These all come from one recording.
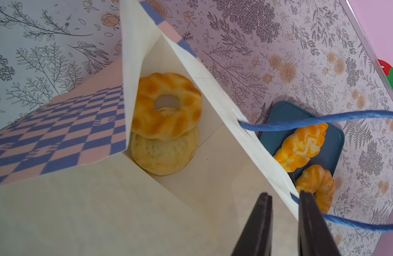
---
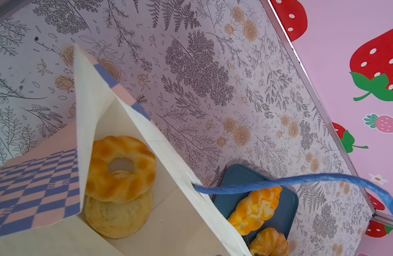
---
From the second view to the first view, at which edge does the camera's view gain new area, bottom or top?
bottom

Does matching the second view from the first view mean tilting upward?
yes

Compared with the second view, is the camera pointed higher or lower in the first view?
lower

